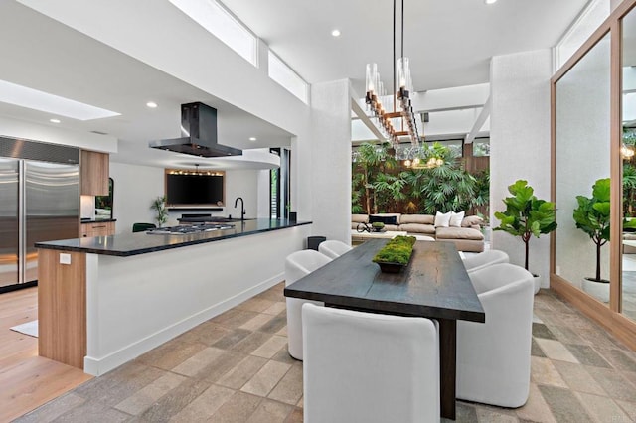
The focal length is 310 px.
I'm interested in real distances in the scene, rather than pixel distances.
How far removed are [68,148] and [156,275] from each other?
11.5 ft

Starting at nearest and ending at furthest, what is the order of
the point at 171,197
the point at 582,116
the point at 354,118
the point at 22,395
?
the point at 22,395, the point at 582,116, the point at 354,118, the point at 171,197

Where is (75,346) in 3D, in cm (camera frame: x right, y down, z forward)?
(-176, 97, 224)

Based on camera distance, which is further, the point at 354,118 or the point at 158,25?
the point at 354,118

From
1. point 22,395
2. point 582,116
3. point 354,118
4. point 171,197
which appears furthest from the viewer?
point 171,197

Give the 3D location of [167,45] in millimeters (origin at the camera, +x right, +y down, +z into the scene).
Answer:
(-1233, -1363, 2537)

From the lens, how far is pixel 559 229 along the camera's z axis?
162 inches

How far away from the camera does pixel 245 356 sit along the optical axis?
2383 millimetres

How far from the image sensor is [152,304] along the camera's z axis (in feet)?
8.38

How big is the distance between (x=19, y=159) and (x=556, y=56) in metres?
7.34

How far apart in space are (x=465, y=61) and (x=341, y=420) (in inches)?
195

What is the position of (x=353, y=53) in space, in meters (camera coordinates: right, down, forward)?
(0.49, -2.22, 4.34)

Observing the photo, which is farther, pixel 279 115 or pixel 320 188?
pixel 320 188

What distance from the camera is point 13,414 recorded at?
68.4 inches

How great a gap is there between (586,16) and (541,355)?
147 inches

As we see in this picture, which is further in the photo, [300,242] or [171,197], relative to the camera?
[171,197]

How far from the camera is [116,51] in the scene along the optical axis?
2.17m

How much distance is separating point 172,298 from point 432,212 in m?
8.09

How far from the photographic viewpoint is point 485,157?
9375 mm

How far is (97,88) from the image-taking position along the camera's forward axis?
288 cm

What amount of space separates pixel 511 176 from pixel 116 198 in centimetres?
865

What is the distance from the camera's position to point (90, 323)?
2.16 meters

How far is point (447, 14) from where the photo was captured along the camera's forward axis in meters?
3.48
